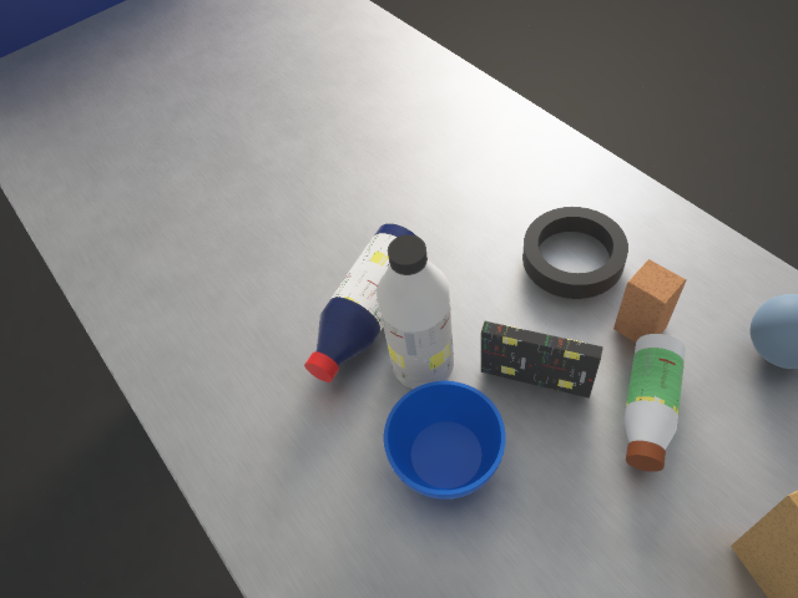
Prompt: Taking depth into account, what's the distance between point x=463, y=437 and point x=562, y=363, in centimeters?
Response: 11.0 centimetres.

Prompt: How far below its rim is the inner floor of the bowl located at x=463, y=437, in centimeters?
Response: 4.2 centimetres.

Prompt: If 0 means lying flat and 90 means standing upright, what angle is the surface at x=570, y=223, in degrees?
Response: 89 deg.

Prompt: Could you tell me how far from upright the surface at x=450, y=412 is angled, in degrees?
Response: 33 deg.

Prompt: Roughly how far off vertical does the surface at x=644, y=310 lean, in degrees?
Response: 0 deg.

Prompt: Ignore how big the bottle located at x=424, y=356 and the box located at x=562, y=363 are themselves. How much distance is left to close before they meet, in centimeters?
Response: 2.7 centimetres.

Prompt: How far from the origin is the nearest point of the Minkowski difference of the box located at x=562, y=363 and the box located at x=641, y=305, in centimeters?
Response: 6.5 centimetres.

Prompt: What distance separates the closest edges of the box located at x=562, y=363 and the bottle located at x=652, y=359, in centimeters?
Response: 3.0 centimetres.

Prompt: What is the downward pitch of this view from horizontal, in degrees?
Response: 54 deg.

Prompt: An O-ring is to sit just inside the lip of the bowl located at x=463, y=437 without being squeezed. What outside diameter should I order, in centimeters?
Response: 9.4 centimetres.

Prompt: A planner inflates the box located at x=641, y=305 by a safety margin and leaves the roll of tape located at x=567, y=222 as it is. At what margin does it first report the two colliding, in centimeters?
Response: 3.0 centimetres.

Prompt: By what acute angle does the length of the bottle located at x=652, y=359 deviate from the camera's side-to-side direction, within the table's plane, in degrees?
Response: 71 deg.

